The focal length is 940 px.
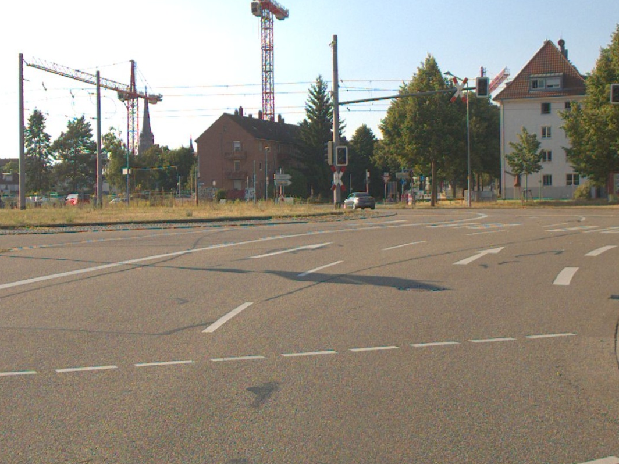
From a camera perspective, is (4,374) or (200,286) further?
(200,286)

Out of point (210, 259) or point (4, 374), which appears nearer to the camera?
point (4, 374)

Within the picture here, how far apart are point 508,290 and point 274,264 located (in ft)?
18.6

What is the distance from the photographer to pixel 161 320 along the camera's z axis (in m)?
10.9

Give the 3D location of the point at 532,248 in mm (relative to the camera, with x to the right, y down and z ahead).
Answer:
(5121, 349, 22058)

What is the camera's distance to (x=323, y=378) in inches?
303

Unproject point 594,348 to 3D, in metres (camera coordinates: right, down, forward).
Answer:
(2.75, 1.07, 9.35)

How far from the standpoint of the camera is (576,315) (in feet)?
37.9

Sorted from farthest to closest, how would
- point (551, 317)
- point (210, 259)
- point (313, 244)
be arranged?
point (313, 244)
point (210, 259)
point (551, 317)

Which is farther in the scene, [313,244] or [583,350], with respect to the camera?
[313,244]

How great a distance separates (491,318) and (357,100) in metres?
38.1

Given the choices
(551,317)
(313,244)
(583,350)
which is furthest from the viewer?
(313,244)

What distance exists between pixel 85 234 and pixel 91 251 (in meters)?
6.83

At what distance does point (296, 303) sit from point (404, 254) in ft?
27.3

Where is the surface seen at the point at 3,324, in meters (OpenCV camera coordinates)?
(-3.42, 0.99, 10.35)

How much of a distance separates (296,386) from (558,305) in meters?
6.08

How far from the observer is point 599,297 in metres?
13.4

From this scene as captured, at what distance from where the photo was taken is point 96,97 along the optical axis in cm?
6029

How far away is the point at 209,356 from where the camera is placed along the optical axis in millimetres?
8567

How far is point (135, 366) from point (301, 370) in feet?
4.76

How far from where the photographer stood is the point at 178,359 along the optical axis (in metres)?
8.53

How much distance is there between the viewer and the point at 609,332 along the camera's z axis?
33.7ft

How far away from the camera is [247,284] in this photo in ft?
48.9
